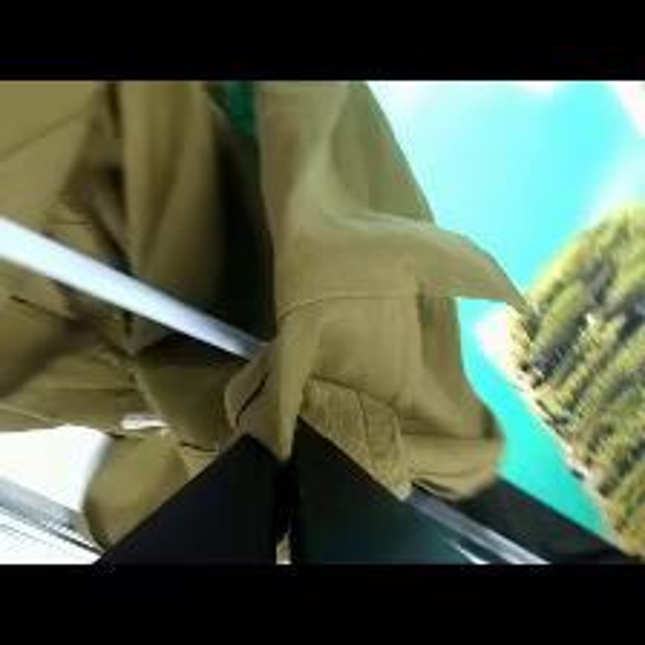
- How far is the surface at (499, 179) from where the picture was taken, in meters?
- Around 0.420 meters.
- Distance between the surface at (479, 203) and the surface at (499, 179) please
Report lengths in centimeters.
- Straight line: 1.8 centimeters.
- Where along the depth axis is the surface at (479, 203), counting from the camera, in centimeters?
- It's roughly 42.4 centimeters from the lens.
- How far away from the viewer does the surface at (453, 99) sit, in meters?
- 0.402 meters, roughly.
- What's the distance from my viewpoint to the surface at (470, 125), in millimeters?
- Somewhere near 407 millimeters.
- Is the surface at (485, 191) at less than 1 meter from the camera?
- Yes
